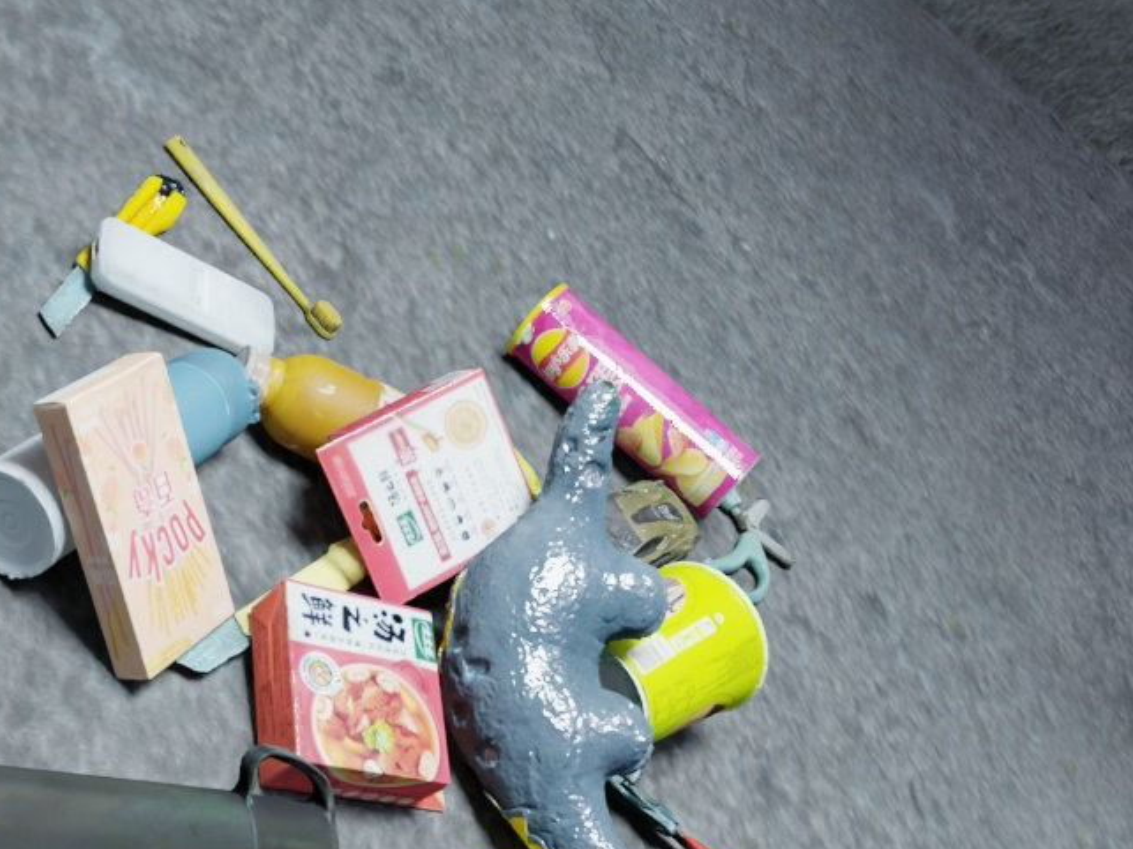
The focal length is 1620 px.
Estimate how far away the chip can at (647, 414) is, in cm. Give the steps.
Edge pixels: (528, 312), (733, 488)
Physical span parallel to the image plane ≈ 21.5 cm
Span in pixels = √((733 - 528)² + (488 - 312)²) = 270 px
Depth = focal length × physical span / span in pixels = 1620 × 21.5 / 270 = 129.0 cm
